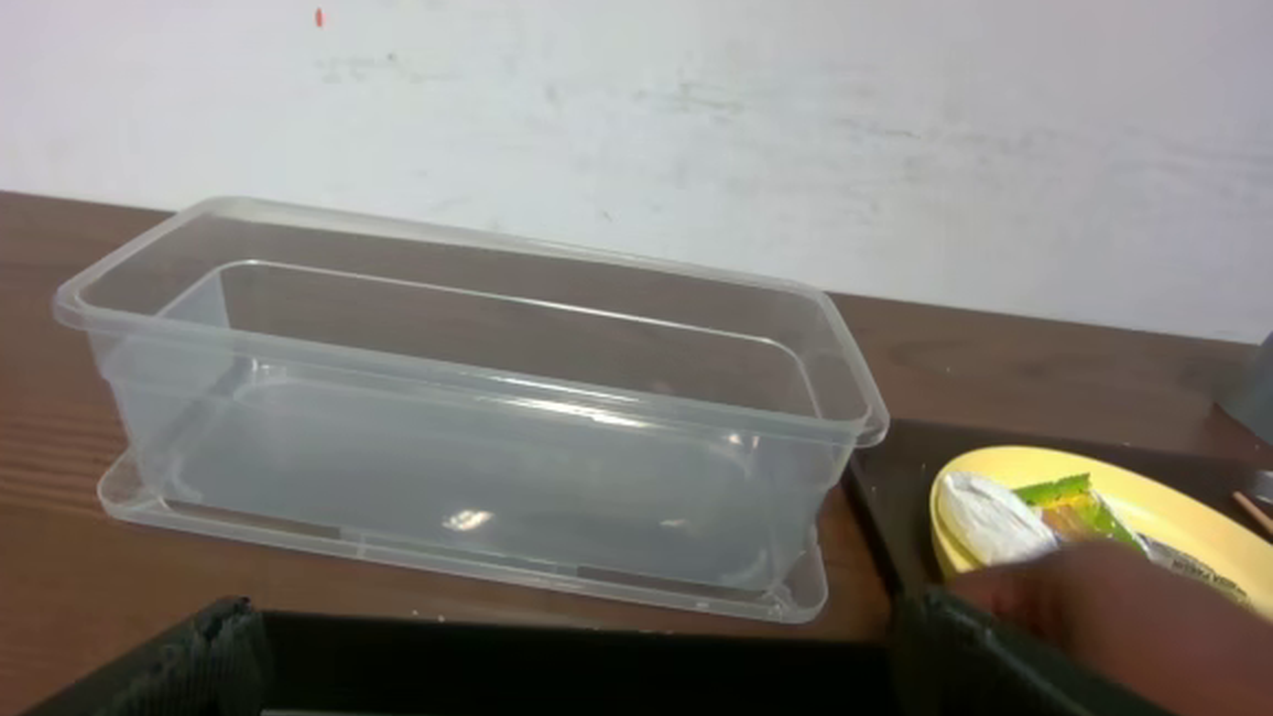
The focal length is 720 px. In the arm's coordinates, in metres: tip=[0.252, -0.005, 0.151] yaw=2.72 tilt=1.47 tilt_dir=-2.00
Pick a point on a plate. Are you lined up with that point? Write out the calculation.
Plate: at (1157, 510)
Where the gripper would land, going straight down: below the image
Error right in the image ≈ 0.335 m
Error up in the image ≈ 0.223 m
Image right, in the arm's axes = (cos(yaw), sin(yaw)) = (cos(2.72), sin(2.72)) = (-0.912, 0.409)
Image up, in the arm's axes = (-sin(yaw), cos(yaw)) = (-0.409, -0.912)
Move = error right × image right + error up × image up = 0.335 × (-0.912, 0.409) + 0.223 × (-0.409, -0.912) = (-0.397, -0.066) m
Goal = tip + move = (0.252, -0.005) + (-0.397, -0.066) = (-0.145, -0.071) m
Length of the move = √((-0.397)² + (-0.066)²) = 0.402 m
Lined up (within 0.02 m)? 0.402 ≥ 0.02, so no
